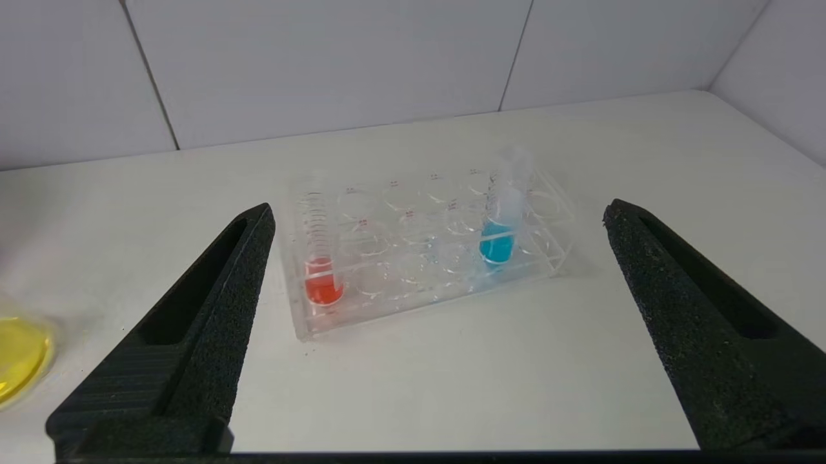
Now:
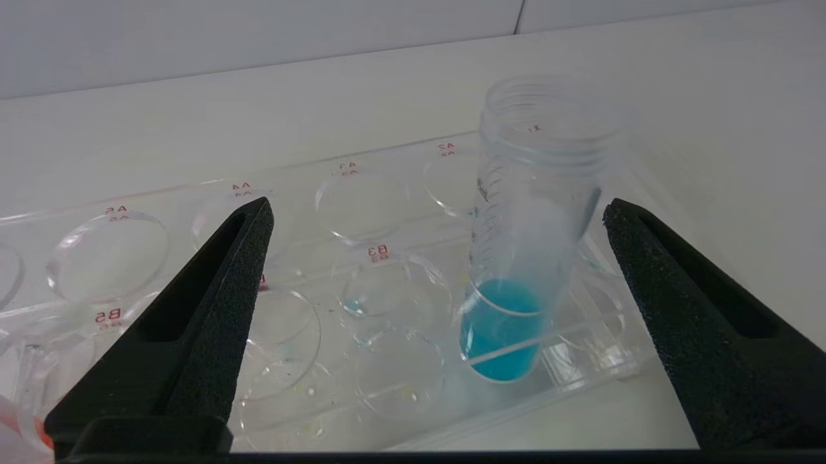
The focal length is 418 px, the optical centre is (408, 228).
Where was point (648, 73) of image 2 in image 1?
[581, 136]
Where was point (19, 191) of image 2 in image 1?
[249, 192]
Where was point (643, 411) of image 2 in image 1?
[564, 296]
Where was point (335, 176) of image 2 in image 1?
[408, 190]
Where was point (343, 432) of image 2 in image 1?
[428, 297]
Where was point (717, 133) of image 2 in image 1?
[618, 172]
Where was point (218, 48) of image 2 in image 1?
[338, 119]
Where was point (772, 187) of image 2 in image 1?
[644, 201]
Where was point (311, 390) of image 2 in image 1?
[412, 281]
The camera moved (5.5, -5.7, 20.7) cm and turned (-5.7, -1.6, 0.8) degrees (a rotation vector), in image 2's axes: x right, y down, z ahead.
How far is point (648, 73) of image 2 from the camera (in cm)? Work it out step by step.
In image 1: (581, 136)
Lens distortion: small
Without the rotation = (581, 136) rotated by (5.7, 1.6, -0.8) degrees = (598, 87)
Parallax in x = 598 − 648 = -50 px
Pixels from centre = 598 − 408 = 190 px
Depth = (focal length × move right − pixels from centre × move ahead) ÷ parallax = (418 × 5.5 − 190 × 20.7) ÷ (-50) = (2299 − 3933) ÷ (-50) = -1634 ÷ (-50) = 32.7 cm
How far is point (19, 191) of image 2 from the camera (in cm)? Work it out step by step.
In image 1: (249, 192)
Lens distortion: small
Without the rotation = (249, 192) rotated by (5.7, 1.6, -0.8) degrees = (259, 152)
Parallax in x = 259 − 19 = 240 px
Pixels from centre = 259 − 408 = -149 px
Depth = (focal length × move right − pixels from centre × move ahead) ÷ parallax = (418 × 5.5 − (-149) × 20.7) ÷ 240 = (2299 − (-3084.3)) ÷ 240 = 5383.3 ÷ 240 = 22.4 cm
